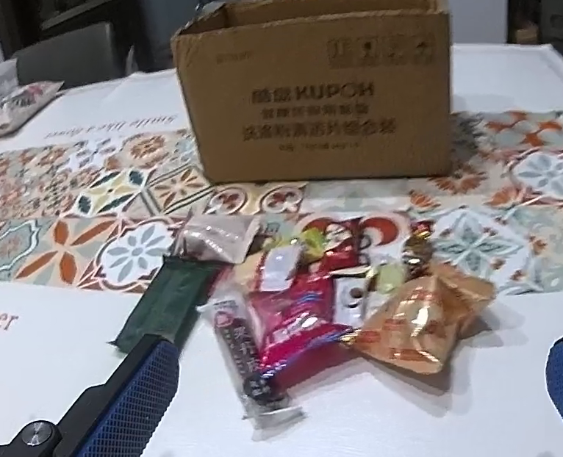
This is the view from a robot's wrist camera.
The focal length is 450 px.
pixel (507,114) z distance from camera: 46.0 centimetres.
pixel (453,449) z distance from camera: 19.7 centimetres.
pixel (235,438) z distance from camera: 23.0 centimetres.
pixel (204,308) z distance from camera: 30.7 centimetres.
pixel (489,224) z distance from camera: 32.1 centimetres.
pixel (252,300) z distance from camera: 29.7 centimetres.
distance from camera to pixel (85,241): 41.0 centimetres.
